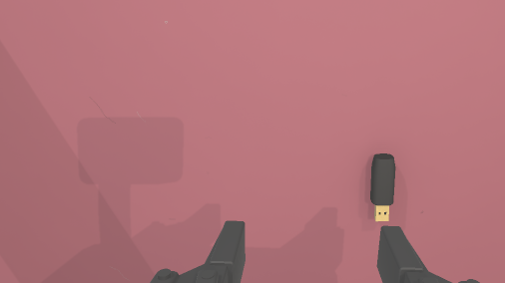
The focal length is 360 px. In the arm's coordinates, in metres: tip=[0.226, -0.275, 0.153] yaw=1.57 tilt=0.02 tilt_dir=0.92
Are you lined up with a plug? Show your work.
Plug: pixel (382, 184)
Going straight down, the gripper lands at: (306, 187)
Gap right in the image ~ 0.045 m
Gap up in the image ~ 0.008 m
Image right, in the arm's axes = (cos(yaw), sin(yaw)) = (cos(1.57), sin(1.57)) = (0.001, 1.000)
Image up, in the arm's axes = (-sin(yaw), cos(yaw)) = (-1.000, 0.001)
Move = gap right * image right + gap up * image up = 0.045 * (0.001, 1.000) + 0.008 * (-1.000, 0.001) = (-0.008, 0.045) m
New position = tip + move = (0.226, -0.275) + (-0.008, 0.045) = (0.218, -0.230) m
Length of the move = sqrt((-0.008)**2 + 0.045**2) = 0.046 m
Lined up (within 0.02 m)? 0.046 >= 0.02, so no
